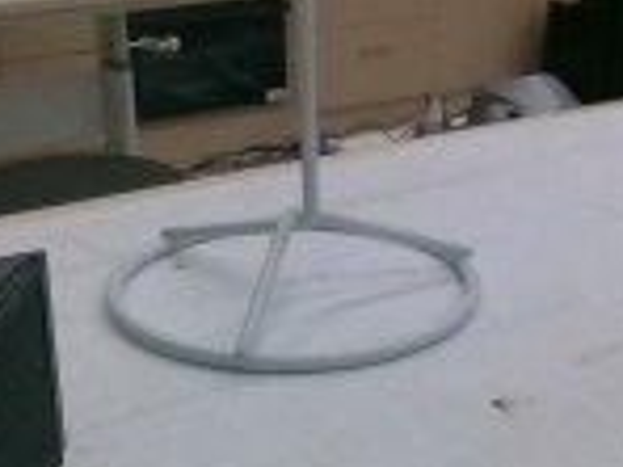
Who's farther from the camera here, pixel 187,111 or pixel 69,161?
Pixel 187,111.
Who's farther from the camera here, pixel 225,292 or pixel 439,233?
Pixel 439,233.
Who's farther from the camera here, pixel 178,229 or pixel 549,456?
Pixel 178,229.
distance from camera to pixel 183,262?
0.37 m.
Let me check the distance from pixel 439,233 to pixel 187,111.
2.59 m.
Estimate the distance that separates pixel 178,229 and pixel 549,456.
0.20 m.
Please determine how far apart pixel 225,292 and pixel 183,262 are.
0.04 m.
